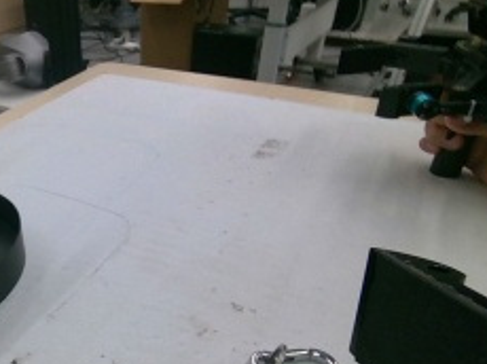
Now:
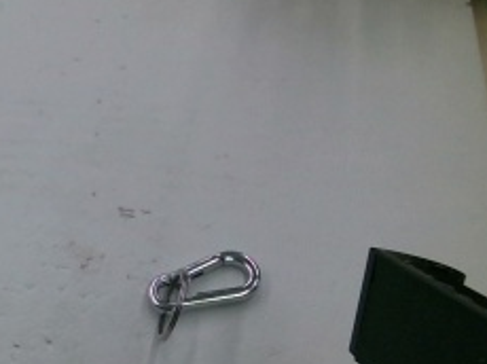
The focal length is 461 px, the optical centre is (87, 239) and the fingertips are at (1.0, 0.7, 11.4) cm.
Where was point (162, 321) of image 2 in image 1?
out of view
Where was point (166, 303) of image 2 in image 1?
out of view
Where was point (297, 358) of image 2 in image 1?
out of view
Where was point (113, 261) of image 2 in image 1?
[223, 336]
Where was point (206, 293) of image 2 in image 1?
out of view
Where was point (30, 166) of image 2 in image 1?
[167, 260]
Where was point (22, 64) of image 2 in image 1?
[169, 195]
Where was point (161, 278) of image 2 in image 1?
[261, 353]
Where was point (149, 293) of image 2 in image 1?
[250, 360]
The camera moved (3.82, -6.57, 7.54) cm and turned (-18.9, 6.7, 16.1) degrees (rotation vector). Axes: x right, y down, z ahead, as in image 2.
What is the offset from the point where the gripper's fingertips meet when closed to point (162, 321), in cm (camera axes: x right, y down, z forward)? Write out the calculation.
In image 1: out of view, so can't triangulate
Estimated depth ≈ 19.4 cm
Right of the camera = (x − centre x) × depth ÷ focal length = (162 − 87) × 19.4 ÷ 461 = 3.2 cm
Down from the camera = (y − centre y) × depth ÷ focal length = (321 − 239) × 19.4 ÷ 461 = 3.5 cm
Offset = (right, down, depth) − fingertips = (3.2, 3.5, 19.4) − (1.0, 0.7, 11.4) = (2.2, 2.8, 8.0) cm
Is that point where the fingertips would close? no
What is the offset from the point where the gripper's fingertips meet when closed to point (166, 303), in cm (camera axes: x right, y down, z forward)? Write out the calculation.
In image 1: out of view, so can't triangulate
Estimated depth ≈ 19.1 cm
Right of the camera = (x − centre x) × depth ÷ focal length = (166 − 87) × 19.1 ÷ 461 = 3.3 cm
Down from the camera = (y − centre y) × depth ÷ focal length = (303 − 239) × 19.1 ÷ 461 = 2.7 cm
Offset = (right, down, depth) − fingertips = (3.3, 2.7, 19.1) − (1.0, 0.7, 11.4) = (2.3, 2.0, 7.7) cm
Is that point where the fingertips would close? no
